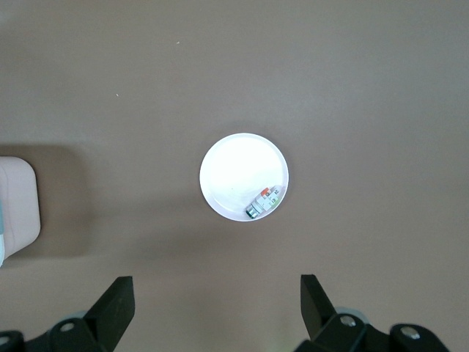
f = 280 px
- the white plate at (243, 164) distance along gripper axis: 0.45m
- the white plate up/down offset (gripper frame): up by 0.03m
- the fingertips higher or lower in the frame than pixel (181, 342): higher
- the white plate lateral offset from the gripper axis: right by 0.03m
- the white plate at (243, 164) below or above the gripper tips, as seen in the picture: above
